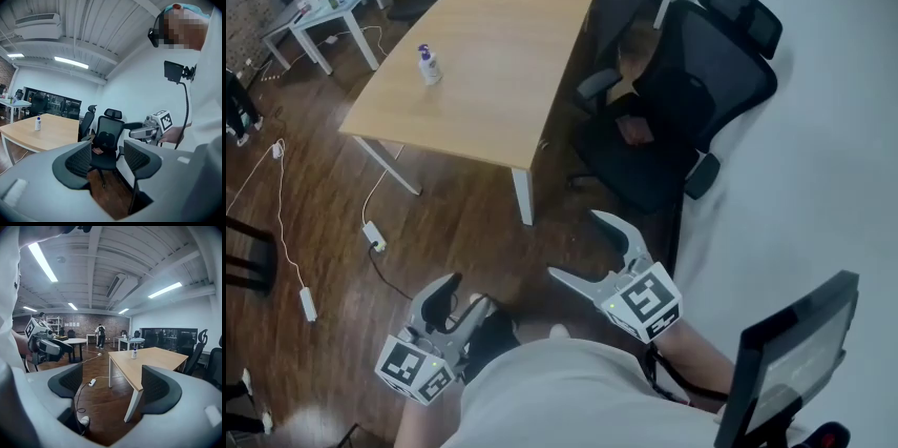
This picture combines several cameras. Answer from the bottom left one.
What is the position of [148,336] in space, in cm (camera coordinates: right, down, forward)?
(124.1, -0.4, 198.5)

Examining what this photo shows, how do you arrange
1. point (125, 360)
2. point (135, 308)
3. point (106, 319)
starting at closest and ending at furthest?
point (125, 360)
point (135, 308)
point (106, 319)

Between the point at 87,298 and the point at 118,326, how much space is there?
2.760 meters

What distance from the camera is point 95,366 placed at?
1.758 meters

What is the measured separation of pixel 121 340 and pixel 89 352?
150.8 cm

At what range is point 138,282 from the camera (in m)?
1.549

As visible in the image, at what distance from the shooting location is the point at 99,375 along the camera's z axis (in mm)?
1373

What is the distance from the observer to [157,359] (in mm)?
710

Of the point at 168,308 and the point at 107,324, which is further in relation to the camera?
the point at 107,324

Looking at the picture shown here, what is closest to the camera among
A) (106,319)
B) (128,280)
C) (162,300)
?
(128,280)

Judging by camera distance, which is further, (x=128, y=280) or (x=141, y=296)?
(x=141, y=296)

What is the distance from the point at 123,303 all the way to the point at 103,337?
6.886 feet

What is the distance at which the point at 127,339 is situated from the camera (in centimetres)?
217.7

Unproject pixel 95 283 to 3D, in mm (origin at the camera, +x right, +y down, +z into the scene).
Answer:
(-536, -1816, 1841)

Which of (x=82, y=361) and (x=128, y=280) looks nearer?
(x=128, y=280)

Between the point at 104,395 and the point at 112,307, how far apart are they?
4.001 meters

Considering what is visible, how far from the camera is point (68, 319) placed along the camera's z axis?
3829 mm

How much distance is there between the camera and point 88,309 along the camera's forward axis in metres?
3.679

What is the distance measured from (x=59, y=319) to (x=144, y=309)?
4.979m

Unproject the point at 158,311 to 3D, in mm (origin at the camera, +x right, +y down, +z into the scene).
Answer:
(2168, -1165, 2443)

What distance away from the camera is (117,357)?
0.824m

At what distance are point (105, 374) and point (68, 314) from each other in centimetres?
428.9

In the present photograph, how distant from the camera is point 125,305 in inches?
136.25
